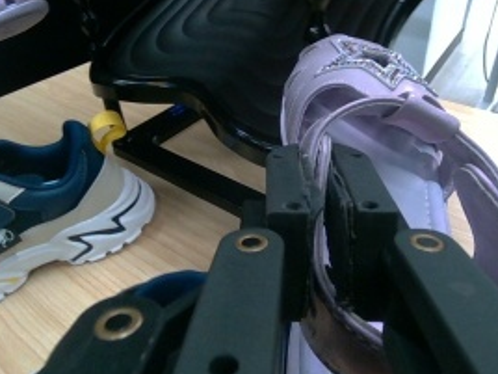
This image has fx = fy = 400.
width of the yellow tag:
2.7cm
